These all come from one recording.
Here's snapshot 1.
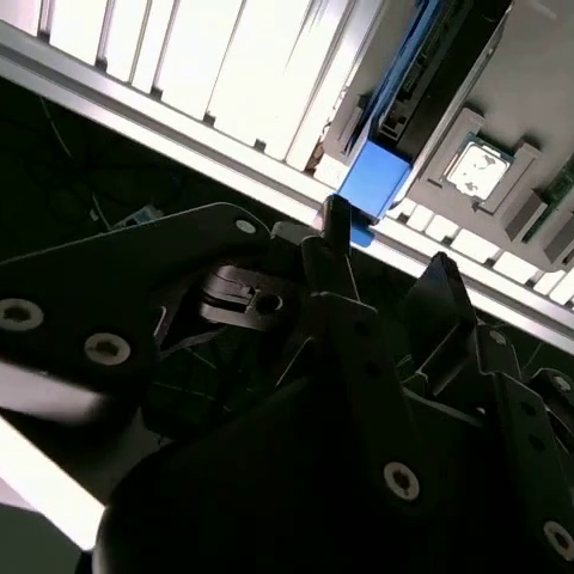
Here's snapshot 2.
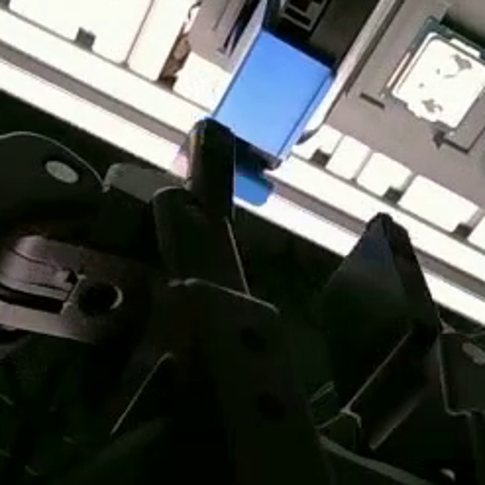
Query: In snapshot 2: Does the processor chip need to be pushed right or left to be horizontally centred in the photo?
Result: left
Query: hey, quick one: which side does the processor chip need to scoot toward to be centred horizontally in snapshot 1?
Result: left
